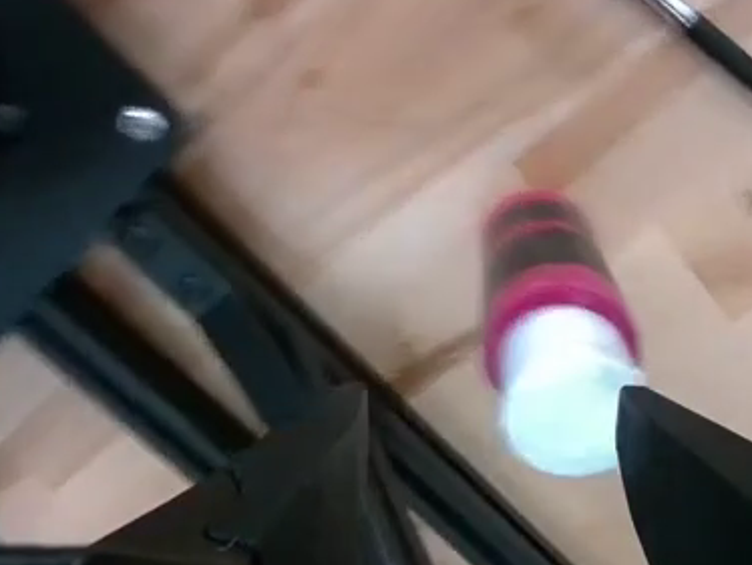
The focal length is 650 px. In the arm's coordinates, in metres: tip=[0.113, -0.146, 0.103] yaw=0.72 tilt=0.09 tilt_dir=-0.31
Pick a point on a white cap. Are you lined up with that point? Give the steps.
White cap: pixel (551, 332)
Going straight down, the gripper lands at: (445, 224)
Gap right in the picture ≈ 0.014 m
Gap up in the picture ≈ 0.006 m (as if seen from straight overhead; perspective puts the point's pixel below the landing spot)
Picture right, in the arm's axes = (cos(yaw), sin(yaw)) = (cos(0.72), sin(0.72)) = (0.752, 0.659)
Picture up, in the arm's axes = (-sin(yaw), cos(yaw)) = (-0.659, 0.752)
Move = gap right × picture right + gap up × picture up = 0.014 × (0.752, 0.659) + 0.006 × (-0.659, 0.752) = (0.007, 0.014) m
New position = tip + move = (0.113, -0.146) + (0.007, 0.014) = (0.120, -0.132) m
Distance to move = √(0.007² + 0.014²) = 0.016 m
Lined up (within 0.02 m)? 0.016 < 0.02, so yes
